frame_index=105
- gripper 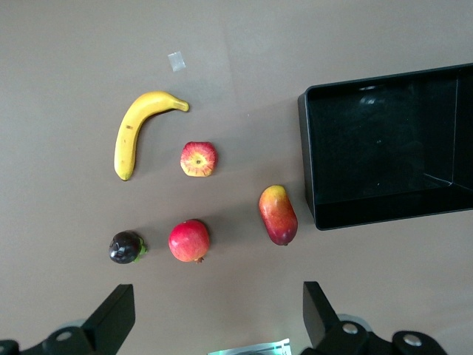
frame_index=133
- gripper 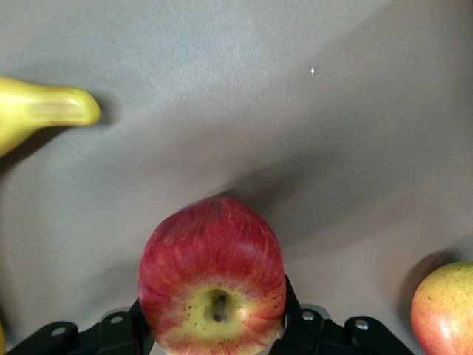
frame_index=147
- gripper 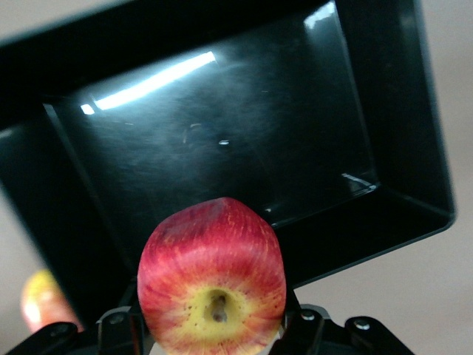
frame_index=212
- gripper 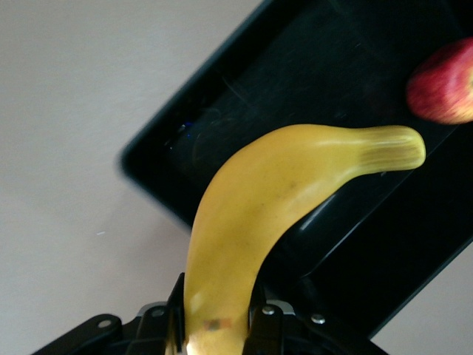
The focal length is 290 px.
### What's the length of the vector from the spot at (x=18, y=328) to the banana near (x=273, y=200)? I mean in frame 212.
Approx. 322 mm

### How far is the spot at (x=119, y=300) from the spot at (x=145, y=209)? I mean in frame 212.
Approx. 104 mm

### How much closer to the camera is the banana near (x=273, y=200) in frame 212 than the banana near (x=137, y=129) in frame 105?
400 mm

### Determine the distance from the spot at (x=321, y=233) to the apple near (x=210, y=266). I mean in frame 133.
Approx. 93 mm

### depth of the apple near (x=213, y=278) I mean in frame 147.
Approx. 109 mm

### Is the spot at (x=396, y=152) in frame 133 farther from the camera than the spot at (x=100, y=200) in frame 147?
No

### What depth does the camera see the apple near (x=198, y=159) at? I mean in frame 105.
Approx. 501 mm

